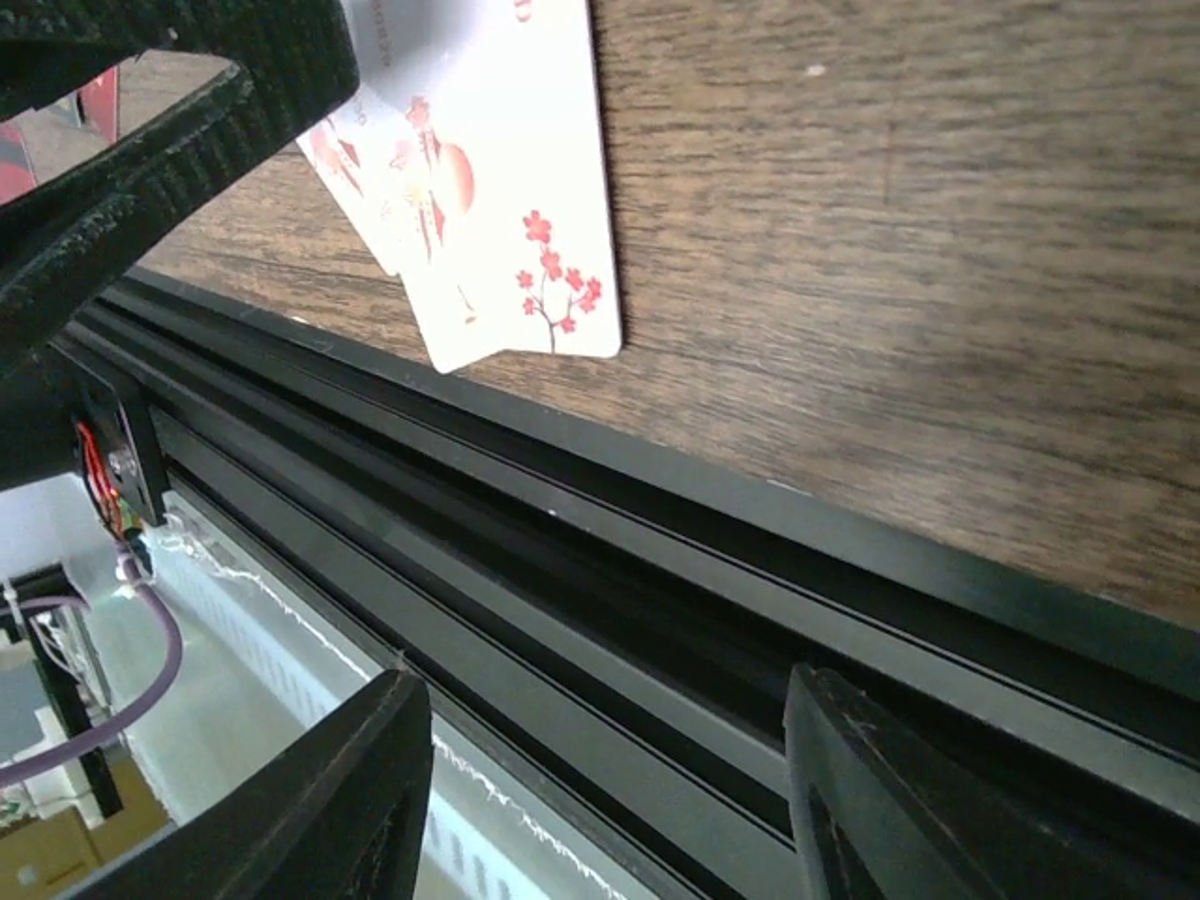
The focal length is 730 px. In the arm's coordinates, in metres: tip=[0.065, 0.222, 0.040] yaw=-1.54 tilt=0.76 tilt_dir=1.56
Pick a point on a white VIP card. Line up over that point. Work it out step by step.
White VIP card: at (469, 179)
Spot straight below the gripper: (803, 565)
Gap right in the picture: about -0.060 m
Gap up in the picture: about 0.062 m
Picture right, in the arm's axes = (cos(yaw), sin(yaw)) = (cos(-1.54), sin(-1.54)) = (0.031, -1.000)
Picture up, in the arm's axes = (-sin(yaw), cos(yaw)) = (1.000, 0.031)
Move = gap right * picture right + gap up * picture up = -0.060 * (0.031, -1.000) + 0.062 * (1.000, 0.031) = (0.060, 0.062) m
New position = tip + move = (0.065, 0.222) + (0.060, 0.062) = (0.125, 0.284) m
Distance to move = sqrt(0.060^2 + 0.062^2) = 0.086 m
Lined up already (within 0.02 m)? 0.086 >= 0.02, so no
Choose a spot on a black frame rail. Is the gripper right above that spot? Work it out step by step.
Black frame rail: at (610, 600)
Spot straight below the gripper: (803, 565)
Gap right in the picture: about -0.036 m
Gap up in the picture: about -0.019 m
Picture right, in the arm's axes = (cos(yaw), sin(yaw)) = (cos(-1.54), sin(-1.54)) = (0.031, -1.000)
Picture up, in the arm's axes = (-sin(yaw), cos(yaw)) = (1.000, 0.031)
Move = gap right * picture right + gap up * picture up = -0.036 * (0.031, -1.000) + (-0.019) * (1.000, 0.031) = (-0.020, 0.035) m
New position = tip + move = (0.065, 0.222) + (-0.020, 0.035) = (0.045, 0.257) m
Distance to move = sqrt((-0.020)^2 + 0.035^2) = 0.040 m
Lined up (within 0.02 m)? 0.040 >= 0.02, so no
